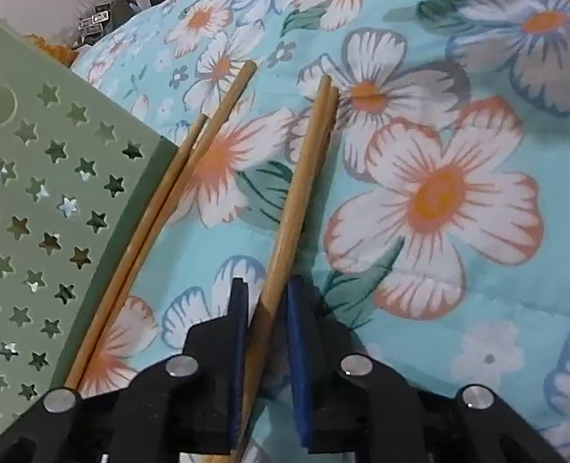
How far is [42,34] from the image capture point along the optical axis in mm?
1590

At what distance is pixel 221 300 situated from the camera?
13.3 centimetres

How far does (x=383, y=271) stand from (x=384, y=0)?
0.399 feet

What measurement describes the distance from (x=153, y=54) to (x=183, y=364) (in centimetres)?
24.3

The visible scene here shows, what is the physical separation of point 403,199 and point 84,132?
128 mm

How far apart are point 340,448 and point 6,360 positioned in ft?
0.49

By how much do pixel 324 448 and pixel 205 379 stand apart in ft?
0.09

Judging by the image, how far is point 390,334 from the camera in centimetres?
9.5

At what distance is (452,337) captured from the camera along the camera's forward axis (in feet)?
0.28

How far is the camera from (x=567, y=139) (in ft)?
0.27

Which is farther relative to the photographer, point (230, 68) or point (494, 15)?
point (230, 68)

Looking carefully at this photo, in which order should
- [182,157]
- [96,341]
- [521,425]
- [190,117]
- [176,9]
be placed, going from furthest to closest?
[176,9] > [190,117] > [182,157] > [96,341] > [521,425]

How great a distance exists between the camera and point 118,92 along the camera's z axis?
0.874 ft

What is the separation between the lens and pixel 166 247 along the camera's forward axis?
6.33 inches

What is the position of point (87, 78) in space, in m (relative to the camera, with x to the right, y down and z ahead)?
(-0.191, -0.145, 0.326)

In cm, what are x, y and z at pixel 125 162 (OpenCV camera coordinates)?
(-7.1, -3.0, 16.4)

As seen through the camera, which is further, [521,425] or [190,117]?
[190,117]

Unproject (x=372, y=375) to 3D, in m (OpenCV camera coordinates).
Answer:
(0.018, 0.030, 0.076)

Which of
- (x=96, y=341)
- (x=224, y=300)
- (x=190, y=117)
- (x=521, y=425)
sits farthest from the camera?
(x=190, y=117)

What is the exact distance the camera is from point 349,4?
0.530ft

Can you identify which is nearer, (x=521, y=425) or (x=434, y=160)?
(x=521, y=425)

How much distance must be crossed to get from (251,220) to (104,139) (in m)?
0.08

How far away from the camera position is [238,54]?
193 mm
